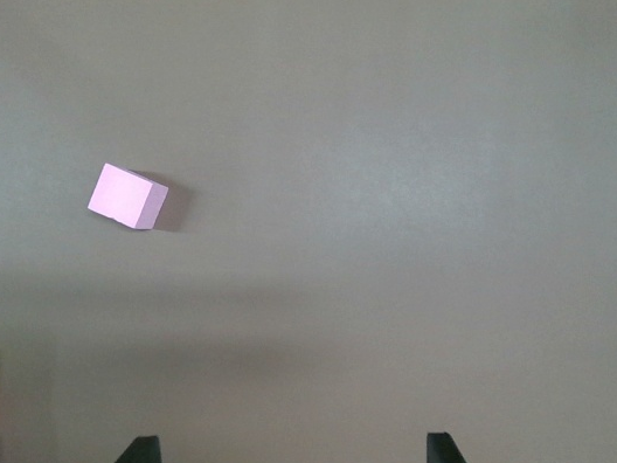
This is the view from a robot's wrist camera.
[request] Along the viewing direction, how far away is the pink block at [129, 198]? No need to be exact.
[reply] ~54cm
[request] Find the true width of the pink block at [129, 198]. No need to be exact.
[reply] ~8cm
